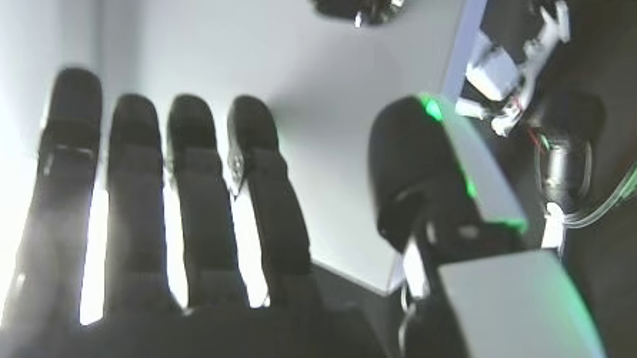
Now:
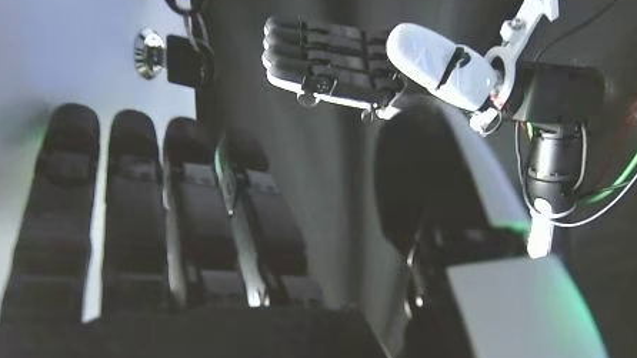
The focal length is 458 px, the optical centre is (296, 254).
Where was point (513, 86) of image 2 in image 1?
[531, 98]
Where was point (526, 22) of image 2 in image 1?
[542, 45]
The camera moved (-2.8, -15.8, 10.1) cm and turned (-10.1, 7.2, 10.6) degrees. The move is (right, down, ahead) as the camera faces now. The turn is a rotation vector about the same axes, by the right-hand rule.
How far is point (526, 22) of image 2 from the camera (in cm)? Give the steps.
Match in image 1: (542, 45)
Lens distortion: too large to triangulate
Depth ≈ 33.7 cm
